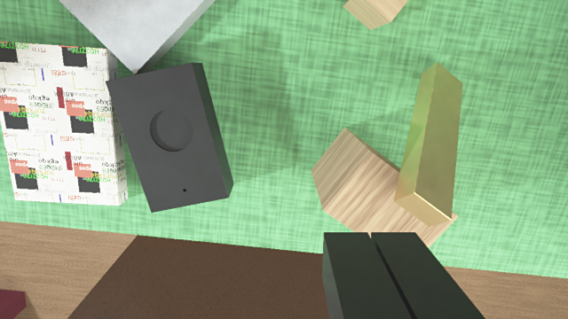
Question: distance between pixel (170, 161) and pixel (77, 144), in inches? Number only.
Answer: 5

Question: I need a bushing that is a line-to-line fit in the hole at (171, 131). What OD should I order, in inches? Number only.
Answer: 2

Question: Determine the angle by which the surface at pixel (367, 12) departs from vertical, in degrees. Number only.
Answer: 0

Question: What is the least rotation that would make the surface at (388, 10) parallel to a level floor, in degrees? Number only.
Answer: 0

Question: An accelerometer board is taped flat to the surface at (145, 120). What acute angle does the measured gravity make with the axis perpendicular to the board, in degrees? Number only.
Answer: 0

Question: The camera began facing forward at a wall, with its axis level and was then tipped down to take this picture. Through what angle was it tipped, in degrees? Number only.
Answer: 74

